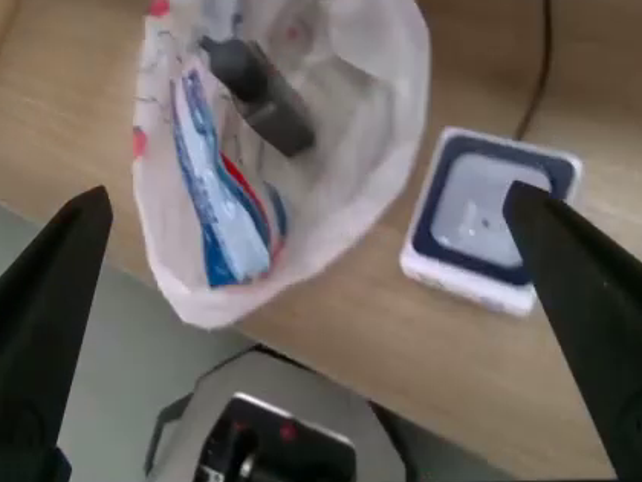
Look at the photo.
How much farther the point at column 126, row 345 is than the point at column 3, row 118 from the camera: 77.8cm.
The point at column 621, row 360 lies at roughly 9.0cm from the camera.
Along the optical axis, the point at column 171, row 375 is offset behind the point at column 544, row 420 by 91.7cm.
